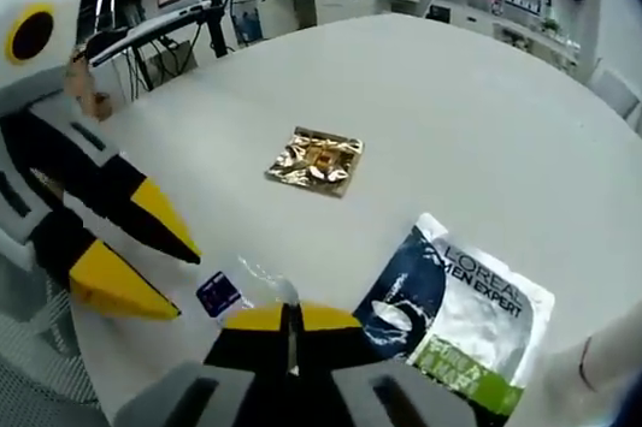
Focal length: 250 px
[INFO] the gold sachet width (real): 62 millimeters
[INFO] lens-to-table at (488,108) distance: 233 millimeters
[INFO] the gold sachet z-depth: 201 millimeters
